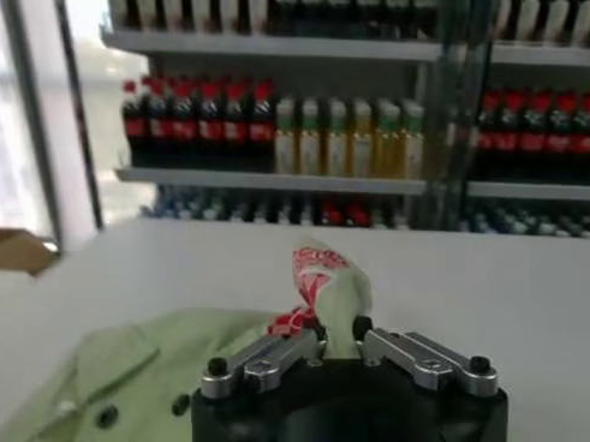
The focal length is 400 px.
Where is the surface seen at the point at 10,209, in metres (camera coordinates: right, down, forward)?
(-1.356, -0.054, 1.937)

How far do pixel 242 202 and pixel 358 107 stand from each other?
503 mm

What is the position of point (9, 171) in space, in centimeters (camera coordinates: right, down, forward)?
(-130.8, -22.8, 186.2)

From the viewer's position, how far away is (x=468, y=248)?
566 mm

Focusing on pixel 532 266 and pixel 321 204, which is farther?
pixel 321 204

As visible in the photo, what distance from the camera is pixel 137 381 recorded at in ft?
1.057

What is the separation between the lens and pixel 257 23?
1.034 m

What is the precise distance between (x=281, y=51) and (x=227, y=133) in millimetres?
264

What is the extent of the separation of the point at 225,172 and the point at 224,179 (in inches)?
0.85

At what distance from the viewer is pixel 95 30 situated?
1.529m

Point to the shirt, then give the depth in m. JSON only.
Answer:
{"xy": [156, 359], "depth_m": 0.340}

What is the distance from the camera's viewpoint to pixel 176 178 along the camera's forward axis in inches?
45.03

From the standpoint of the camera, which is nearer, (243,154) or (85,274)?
(85,274)

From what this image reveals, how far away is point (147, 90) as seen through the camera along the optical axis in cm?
111.5

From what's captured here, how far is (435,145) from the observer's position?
1044mm

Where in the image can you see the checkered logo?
[314,275]

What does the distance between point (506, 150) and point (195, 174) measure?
0.880m

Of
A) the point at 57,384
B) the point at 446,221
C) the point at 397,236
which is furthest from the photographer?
the point at 446,221

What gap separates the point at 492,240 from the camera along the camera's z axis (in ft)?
1.941
